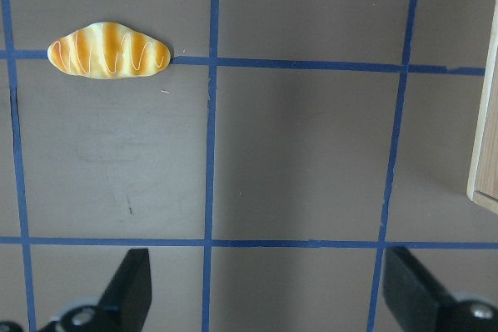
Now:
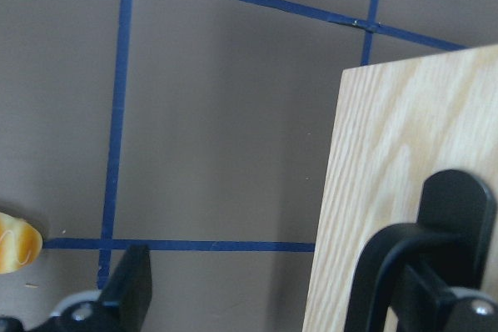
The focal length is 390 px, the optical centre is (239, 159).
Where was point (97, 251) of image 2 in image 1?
[207, 66]
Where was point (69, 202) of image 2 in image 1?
[186, 28]
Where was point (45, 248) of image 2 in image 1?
[172, 63]
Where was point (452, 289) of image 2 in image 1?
on the gripper
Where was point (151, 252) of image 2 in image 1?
[246, 68]
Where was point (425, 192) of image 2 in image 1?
out of view
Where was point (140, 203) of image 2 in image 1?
[235, 29]
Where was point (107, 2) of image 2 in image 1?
out of view
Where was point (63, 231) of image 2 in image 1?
[183, 50]
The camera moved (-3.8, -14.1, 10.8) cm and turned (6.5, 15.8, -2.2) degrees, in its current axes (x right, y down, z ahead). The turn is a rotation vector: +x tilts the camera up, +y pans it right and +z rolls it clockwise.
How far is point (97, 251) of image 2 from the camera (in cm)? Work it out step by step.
Match in image 1: (207, 66)
Lens distortion: small
Without the rotation = (207, 66) rotated by (-6.5, -15.8, 2.2) degrees = (98, 104)
Disparity in y = 104 − 251 = -147 px
Pixels from centre = 104 − 159 = -55 px
Depth = (focal length × move down − pixels from centre × move ahead) / disparity = (390 × (-14.1) − (-55) × 10.8) / (-147) = (-5499 − (-594)) / (-147) = -4905 / (-147) = 33.4 cm
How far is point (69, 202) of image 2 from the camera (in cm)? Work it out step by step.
Match in image 1: (186, 28)
Lens distortion: small
Without the rotation = (186, 28) rotated by (-6.5, -15.8, 2.2) degrees = (77, 64)
Disparity in y = 64 − 202 = -138 px
Pixels from centre = 64 − 159 = -95 px
Depth = (focal length × move down − pixels from centre × move ahead) / disparity = (390 × (-14.1) − (-95) × 10.8) / (-138) = (-5499 − (-1026)) / (-138) = -4473 / (-138) = 32.4 cm
